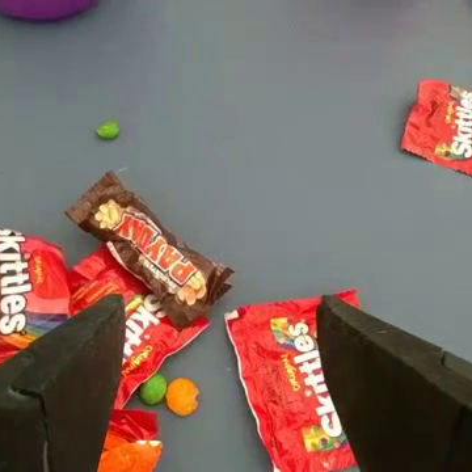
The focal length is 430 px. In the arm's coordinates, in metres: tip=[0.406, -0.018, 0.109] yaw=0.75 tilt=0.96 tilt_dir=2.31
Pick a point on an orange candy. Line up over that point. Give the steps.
Orange candy: at (180, 397)
Where the gripper would land: (201, 409)
Gap right in the picture ≈ -0.011 m
Gap up in the picture ≈ 0.005 m
Picture right, in the arm's axes = (cos(yaw), sin(yaw)) = (cos(0.75), sin(0.75)) = (0.732, 0.682)
Picture up, in the arm's axes = (-sin(yaw), cos(yaw)) = (-0.682, 0.732)
Move = gap right × picture right + gap up × picture up = -0.011 × (0.732, 0.682) + 0.005 × (-0.682, 0.732) = (-0.011, -0.004) m
Target = tip + move = (0.406, -0.018) + (-0.011, -0.004) = (0.395, -0.022) m
Distance to move = √((-0.011)² + (-0.004)²) = 0.012 m
Lined up before the move (within 0.02 m)? 0.012 < 0.02, so yes
